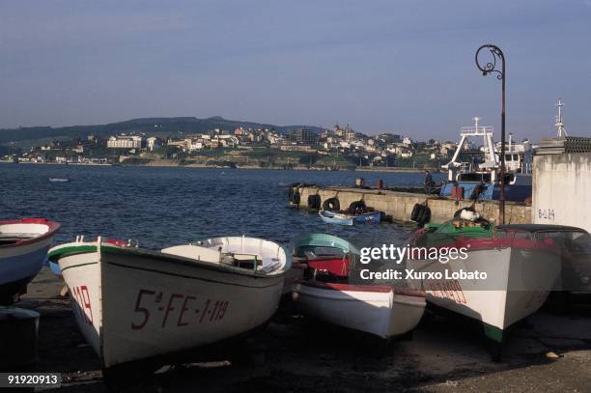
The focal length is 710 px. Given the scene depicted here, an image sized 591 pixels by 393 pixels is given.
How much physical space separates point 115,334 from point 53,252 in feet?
5.44

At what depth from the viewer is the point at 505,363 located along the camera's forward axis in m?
10.8

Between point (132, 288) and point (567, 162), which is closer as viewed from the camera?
point (132, 288)

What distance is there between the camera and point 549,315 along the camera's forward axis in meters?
14.1

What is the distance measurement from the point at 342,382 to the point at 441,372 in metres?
1.60

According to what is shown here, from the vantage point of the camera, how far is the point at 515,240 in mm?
11078

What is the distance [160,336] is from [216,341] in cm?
112

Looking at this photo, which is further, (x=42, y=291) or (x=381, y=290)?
(x=42, y=291)

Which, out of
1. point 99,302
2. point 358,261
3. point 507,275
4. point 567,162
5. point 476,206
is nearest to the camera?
point 99,302

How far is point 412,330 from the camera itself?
11.8 metres

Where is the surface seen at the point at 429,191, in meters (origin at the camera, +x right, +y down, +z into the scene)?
(8.96, -0.32, 47.44)

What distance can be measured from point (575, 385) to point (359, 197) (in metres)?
37.2

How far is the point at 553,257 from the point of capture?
11.9 m

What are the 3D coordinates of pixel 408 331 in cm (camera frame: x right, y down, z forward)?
(182, 219, 1145)

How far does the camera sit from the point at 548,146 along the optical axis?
1933cm

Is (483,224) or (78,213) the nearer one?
(483,224)

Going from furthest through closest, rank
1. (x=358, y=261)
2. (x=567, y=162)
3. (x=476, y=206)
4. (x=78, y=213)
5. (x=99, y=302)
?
1. (x=78, y=213)
2. (x=476, y=206)
3. (x=567, y=162)
4. (x=358, y=261)
5. (x=99, y=302)

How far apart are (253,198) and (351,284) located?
59.0m

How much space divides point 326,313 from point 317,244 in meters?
4.86

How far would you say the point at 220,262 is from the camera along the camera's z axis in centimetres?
1122

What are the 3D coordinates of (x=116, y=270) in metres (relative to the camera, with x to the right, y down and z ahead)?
(-2.16, 0.90, 8.54)

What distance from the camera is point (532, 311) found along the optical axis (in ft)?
39.0

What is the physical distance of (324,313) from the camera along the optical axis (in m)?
11.6
